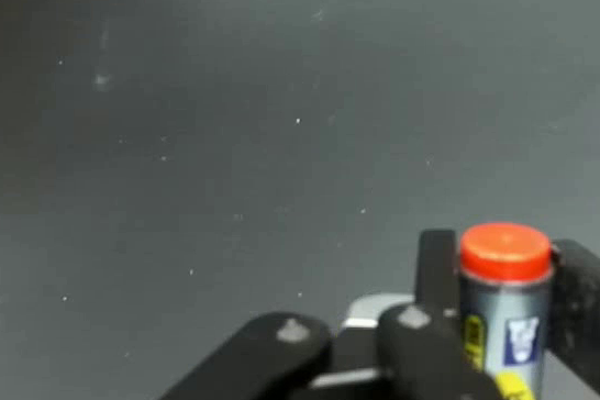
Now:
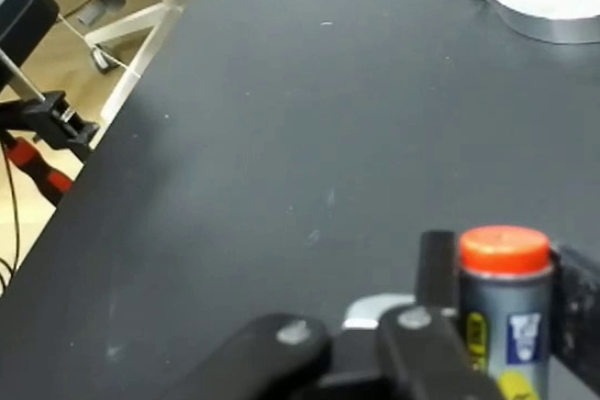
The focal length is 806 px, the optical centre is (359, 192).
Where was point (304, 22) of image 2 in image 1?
out of view
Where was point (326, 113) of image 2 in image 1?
out of view
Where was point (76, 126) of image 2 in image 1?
out of view
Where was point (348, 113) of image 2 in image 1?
out of view
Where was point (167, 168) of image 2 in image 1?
out of view
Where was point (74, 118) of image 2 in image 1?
out of view
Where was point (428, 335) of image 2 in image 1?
on the gripper
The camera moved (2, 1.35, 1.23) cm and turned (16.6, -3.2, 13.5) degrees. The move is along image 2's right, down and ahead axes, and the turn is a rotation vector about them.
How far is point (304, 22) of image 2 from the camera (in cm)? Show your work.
Same point in image 1: out of view, so can't triangulate
Estimated depth ≈ 57.4 cm
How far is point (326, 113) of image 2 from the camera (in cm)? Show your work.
Same point in image 1: out of view, so can't triangulate
Estimated depth ≈ 49.8 cm
